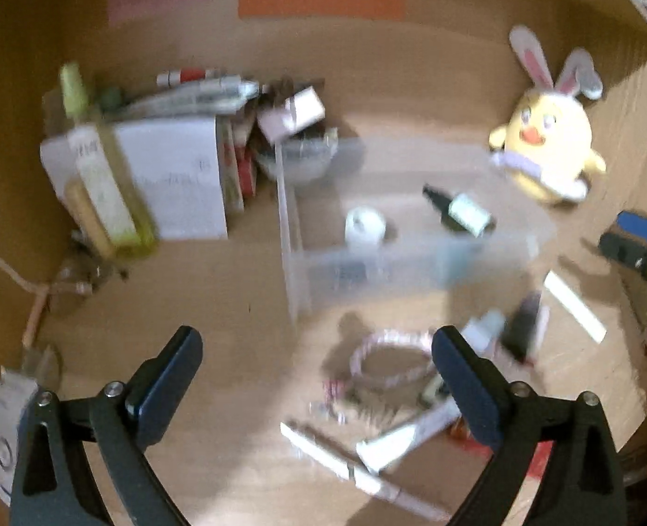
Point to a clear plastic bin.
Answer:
(299, 283)

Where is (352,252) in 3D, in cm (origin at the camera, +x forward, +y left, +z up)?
(18.2, -1.9, 0.7)

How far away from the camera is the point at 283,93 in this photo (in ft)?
0.867

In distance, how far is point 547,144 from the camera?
279 millimetres

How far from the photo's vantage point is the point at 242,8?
0.751ft

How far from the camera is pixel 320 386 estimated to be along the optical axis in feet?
0.647

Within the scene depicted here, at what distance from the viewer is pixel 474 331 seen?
189 mm

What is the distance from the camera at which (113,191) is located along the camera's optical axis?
20.7 centimetres

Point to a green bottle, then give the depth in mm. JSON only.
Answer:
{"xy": [94, 171], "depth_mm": 184}

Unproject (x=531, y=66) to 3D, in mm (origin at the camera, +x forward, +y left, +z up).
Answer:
(271, -326, 295)

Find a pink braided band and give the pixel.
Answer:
[388,358]

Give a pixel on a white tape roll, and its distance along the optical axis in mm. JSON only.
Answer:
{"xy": [364, 226], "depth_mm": 270}

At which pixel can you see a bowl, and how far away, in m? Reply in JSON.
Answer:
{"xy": [303, 162], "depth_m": 0.296}

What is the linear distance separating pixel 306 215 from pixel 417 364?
19.8cm

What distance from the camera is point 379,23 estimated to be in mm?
264

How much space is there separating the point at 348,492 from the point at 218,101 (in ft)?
1.096

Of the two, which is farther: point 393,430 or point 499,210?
point 499,210

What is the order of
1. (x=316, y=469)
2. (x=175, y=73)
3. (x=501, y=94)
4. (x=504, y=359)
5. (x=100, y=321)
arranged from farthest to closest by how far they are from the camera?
(x=501, y=94)
(x=175, y=73)
(x=100, y=321)
(x=504, y=359)
(x=316, y=469)

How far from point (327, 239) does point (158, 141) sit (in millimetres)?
193

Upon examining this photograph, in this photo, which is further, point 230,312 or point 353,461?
point 230,312

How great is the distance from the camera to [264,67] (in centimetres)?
29.5

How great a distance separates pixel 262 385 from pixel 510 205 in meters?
0.309

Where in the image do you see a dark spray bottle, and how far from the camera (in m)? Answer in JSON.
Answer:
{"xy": [458, 214], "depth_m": 0.271}
